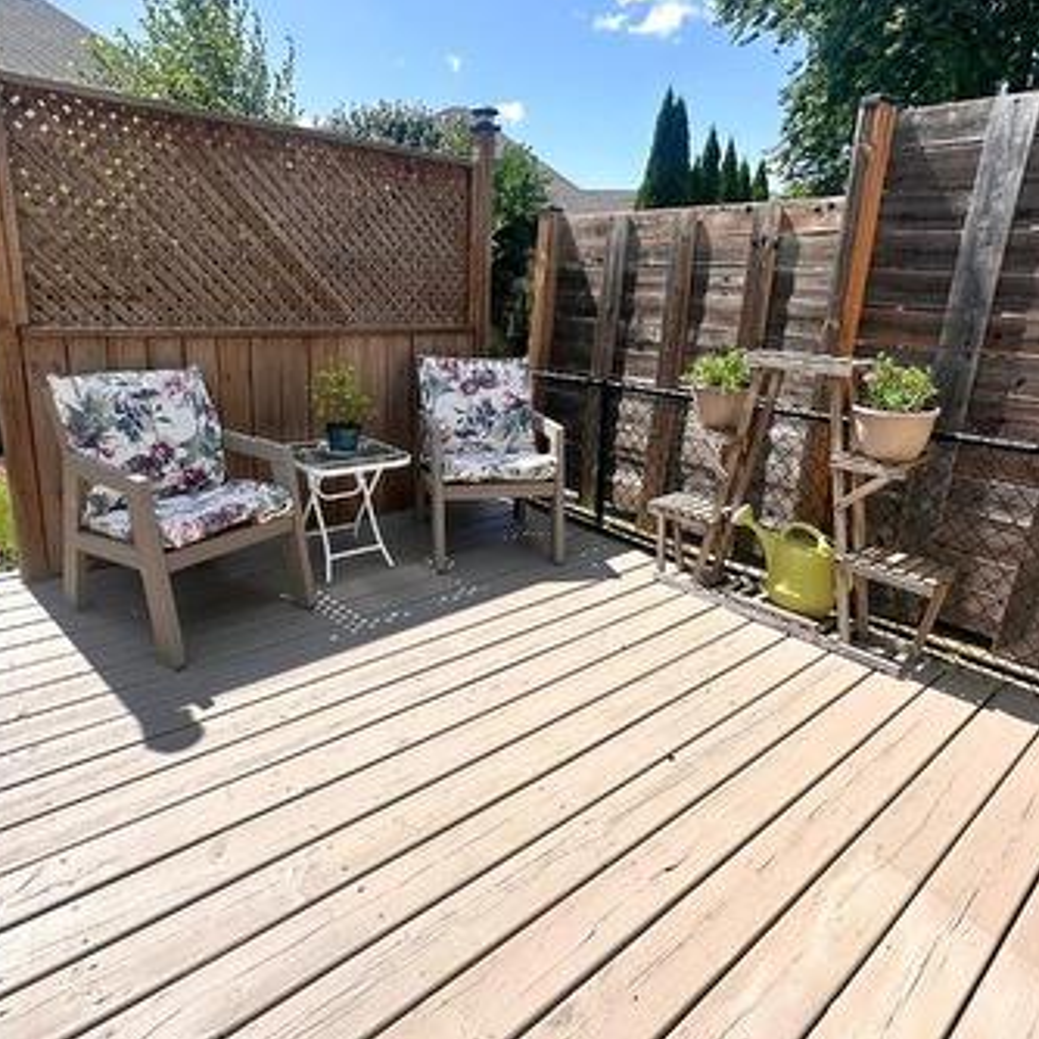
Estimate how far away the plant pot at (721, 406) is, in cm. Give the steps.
Opposite edges: (693, 402), (750, 402)
Real span ≈ 25.4 cm
Apparent span = 750 - 693 = 57 px
Focal length ≈ 710 px
Distance = focal length · real span / apparent span = 710 · 25.4 / 57 = 316.4 cm
